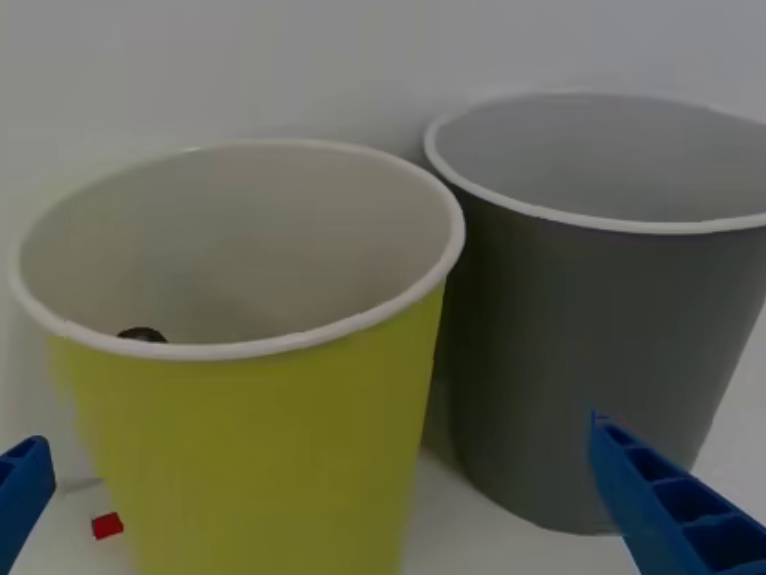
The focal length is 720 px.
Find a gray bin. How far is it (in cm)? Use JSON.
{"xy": [638, 261], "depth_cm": 32.8}
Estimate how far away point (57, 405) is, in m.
0.458
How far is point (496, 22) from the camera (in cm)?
45.8
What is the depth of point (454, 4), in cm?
44.4
